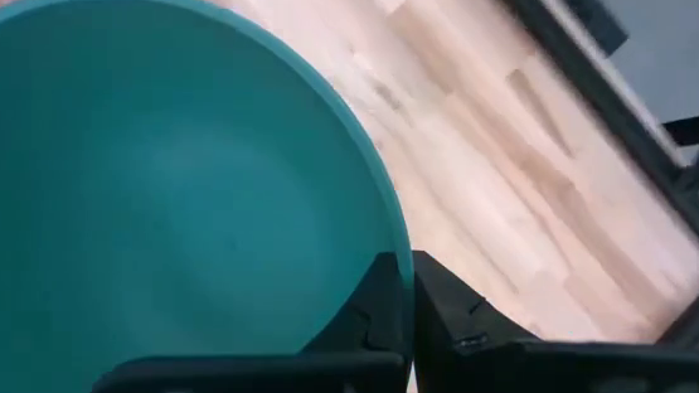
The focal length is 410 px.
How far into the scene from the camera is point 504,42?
39.0 centimetres

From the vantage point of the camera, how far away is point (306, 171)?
5.22 inches

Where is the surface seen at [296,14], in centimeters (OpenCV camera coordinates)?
(-4.8, -16.4, 36.7)

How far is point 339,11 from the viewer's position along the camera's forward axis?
37.2 cm

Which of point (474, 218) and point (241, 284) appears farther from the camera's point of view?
point (474, 218)

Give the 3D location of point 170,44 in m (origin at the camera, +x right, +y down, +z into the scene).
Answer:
(-0.050, -0.043, 0.116)

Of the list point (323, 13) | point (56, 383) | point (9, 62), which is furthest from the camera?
point (323, 13)

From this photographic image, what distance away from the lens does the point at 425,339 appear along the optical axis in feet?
0.249

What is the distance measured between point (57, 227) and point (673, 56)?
1794 mm

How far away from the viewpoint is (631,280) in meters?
0.402

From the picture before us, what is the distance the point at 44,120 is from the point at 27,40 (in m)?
0.026

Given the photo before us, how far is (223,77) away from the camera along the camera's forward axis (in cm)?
12.2

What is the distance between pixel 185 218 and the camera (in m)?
0.143

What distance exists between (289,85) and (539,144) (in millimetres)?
341

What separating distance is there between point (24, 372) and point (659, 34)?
1801mm

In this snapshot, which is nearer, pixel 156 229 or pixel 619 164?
pixel 156 229

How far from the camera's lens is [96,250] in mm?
142

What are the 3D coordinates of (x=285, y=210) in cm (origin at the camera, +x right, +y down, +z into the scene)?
(-2.2, 0.5, 13.9)

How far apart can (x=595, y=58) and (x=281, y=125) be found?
38.1cm

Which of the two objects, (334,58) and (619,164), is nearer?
(334,58)

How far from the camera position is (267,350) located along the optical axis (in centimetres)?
14.6

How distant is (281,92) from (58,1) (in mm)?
59

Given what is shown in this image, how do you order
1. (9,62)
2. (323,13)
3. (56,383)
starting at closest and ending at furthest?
(9,62)
(56,383)
(323,13)
